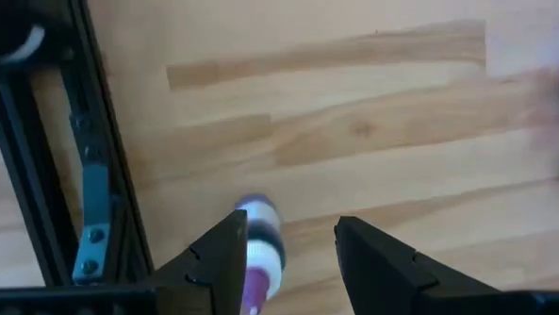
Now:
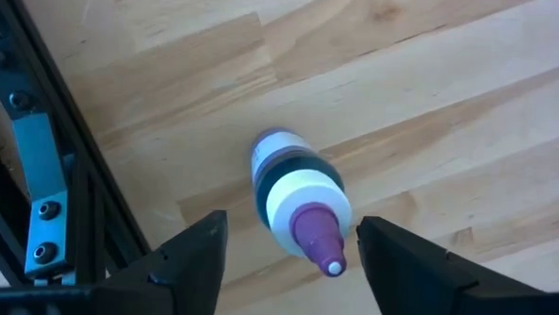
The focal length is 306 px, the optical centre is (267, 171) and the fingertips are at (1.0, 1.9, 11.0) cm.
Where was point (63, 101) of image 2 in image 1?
[118, 155]
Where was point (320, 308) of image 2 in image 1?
out of view
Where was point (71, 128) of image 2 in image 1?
[119, 176]
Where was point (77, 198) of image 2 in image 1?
[115, 230]
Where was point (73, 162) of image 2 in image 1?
[117, 201]
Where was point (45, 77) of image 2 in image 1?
[111, 138]
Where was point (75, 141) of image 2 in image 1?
[121, 186]
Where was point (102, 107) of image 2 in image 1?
[143, 162]
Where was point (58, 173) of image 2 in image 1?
[106, 208]
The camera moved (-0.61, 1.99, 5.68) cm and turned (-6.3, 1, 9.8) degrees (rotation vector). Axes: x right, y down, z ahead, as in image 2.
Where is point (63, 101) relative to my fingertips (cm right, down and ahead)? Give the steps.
Same point in image 1: (118, 155)
Lens distortion: small
Without the rotation = (118, 155) rotated by (6.3, -1, -9.8) degrees = (107, 147)
Shift in y = 147 - 101 = 46 px
Pixels from centre = 147 - 171 = -24 px
Depth = (focal length × move down - pixels from centre × move ahead) / shift = (306 × 1.99 - (-24) × 5.68) / 46 = (608.94 - (-136.32)) / 46 = 745.26 / 46 = 16.2 cm
Right of the camera = (x - centre x) × depth / focal length = (63 - 267) × 16.2 / 306 = -10.8 cm
Down from the camera = (y - centre y) × depth / focal length = (101 - 171) × 16.2 / 306 = -3.7 cm
Offset = (right, down, depth) - fingertips = (-10.8, -3.7, 16.2) - (1.0, 1.9, 11.0) = (-11.8, -5.6, 5.2) cm
Would closing now pinch that exact spot? no
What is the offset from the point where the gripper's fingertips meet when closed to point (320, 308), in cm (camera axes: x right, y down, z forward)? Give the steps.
Same point in image 1: out of view, so can't triangulate
Depth by eye ≈ 22.7 cm
Right of the camera = (x - centre x) × depth / focal length = (320 - 267) × 22.7 / 306 = 3.9 cm
Down from the camera = (y - centre y) × depth / focal length = (308 - 171) × 22.7 / 306 = 10.2 cm
Offset = (right, down, depth) - fingertips = (3.9, 10.2, 22.7) - (1.0, 1.9, 11.0) = (2.9, 8.3, 11.7) cm
Would closing now pinch that exact spot? no
